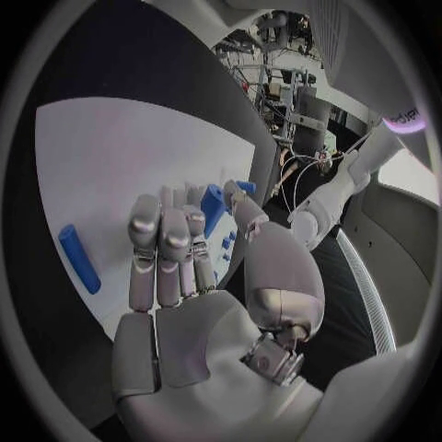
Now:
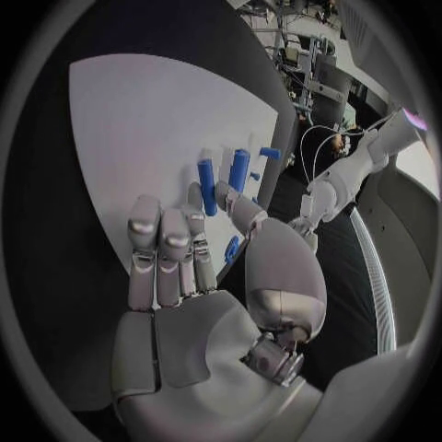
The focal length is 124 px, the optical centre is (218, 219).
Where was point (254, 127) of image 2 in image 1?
[228, 162]
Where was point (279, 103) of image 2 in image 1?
[257, 138]
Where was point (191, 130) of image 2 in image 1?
[153, 168]
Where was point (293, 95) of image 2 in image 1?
[275, 128]
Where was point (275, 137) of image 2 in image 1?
[253, 171]
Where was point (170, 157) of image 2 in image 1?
[131, 196]
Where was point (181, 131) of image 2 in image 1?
[143, 169]
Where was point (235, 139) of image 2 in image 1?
[205, 176]
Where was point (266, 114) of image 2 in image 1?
[242, 149]
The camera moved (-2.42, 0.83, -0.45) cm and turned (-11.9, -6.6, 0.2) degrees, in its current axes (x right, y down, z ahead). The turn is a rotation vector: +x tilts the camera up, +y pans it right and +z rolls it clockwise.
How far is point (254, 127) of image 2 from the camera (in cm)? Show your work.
Match in image 1: (228, 162)
Lens distortion: too large to triangulate
Depth ≈ 19.9 cm
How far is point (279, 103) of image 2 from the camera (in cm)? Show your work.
Match in image 1: (257, 138)
Lens distortion: too large to triangulate
Depth ≈ 25.9 cm
